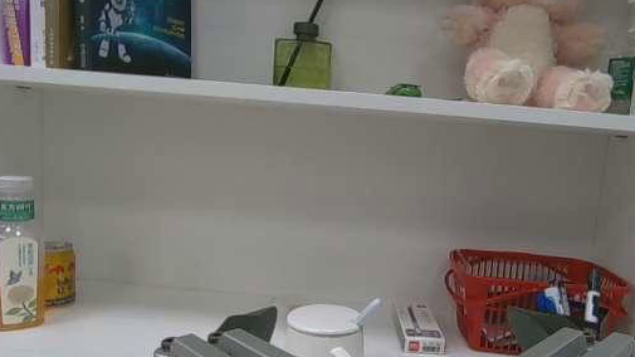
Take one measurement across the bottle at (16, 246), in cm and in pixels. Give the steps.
Actual span ≈ 20.2 cm
Opposite edges: (16, 176), (16, 328)
Span in the image = 328 − 176 = 152 px
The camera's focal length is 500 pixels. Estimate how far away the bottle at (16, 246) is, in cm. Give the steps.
Distance from the camera = focal length × actual span / span in the image = 500 × 20.2 / 152 = 66.4 cm
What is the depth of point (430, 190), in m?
0.837
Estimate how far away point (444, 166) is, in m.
0.830
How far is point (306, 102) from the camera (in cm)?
58.3
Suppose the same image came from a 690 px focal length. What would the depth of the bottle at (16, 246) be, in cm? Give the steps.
Distance from the camera = focal length × actual span / span in the image = 690 × 20.2 / 152 = 91.7 cm
